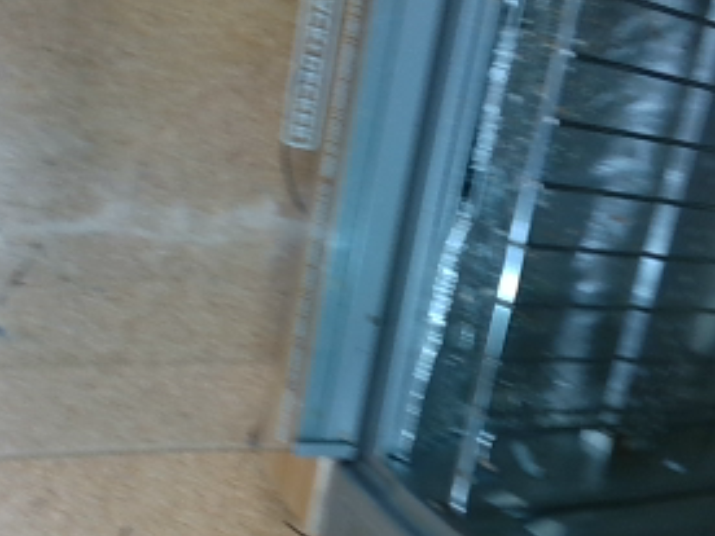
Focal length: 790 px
<question>At what distance from the camera does the surface at 441,161 appear? A rough figure will do. Spell it out.</question>
<answer>Twenty-six centimetres</answer>
<question>I want to know how far the surface at 441,161 is from the surface at 555,273. A rough figure will do. Spell it out.</question>
<answer>Nine centimetres</answer>
<question>What's the distance from my viewpoint to the surface at 555,273? A rough figure will do. Spell it out.</question>
<answer>Thirty-two centimetres</answer>
<question>So how far away from us is the surface at 304,91 in this picture? A rough figure will do. Spell it out.</question>
<answer>Twenty-six centimetres</answer>
<question>the depth at the surface at 607,356? A rough figure will do. Spell it out.</question>
<answer>Thirty-five centimetres</answer>
<question>Under 60 centimetres from the camera, the surface at 73,519? Reply YES or NO.</question>
<answer>YES</answer>
<question>Give the depth of the surface at 79,172 relative to the camera. A rough figure will do. Spell it out.</question>
<answer>Thirty centimetres</answer>
<question>At what distance from the camera does the surface at 81,381 appear? A rough figure will do. Spell it out.</question>
<answer>Thirty-two centimetres</answer>
